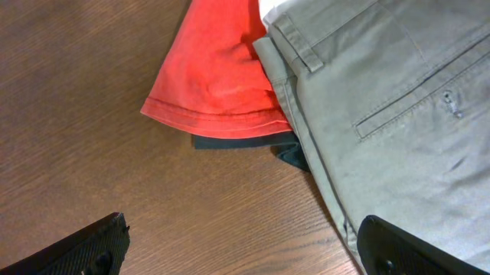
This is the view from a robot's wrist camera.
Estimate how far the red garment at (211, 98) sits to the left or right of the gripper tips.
2.8 centimetres left.
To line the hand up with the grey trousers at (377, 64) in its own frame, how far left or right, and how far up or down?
10.0 centimetres right, 4.3 centimetres up.
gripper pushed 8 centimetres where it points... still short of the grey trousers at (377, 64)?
Yes.
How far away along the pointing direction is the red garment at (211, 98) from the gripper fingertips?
14.0 centimetres.
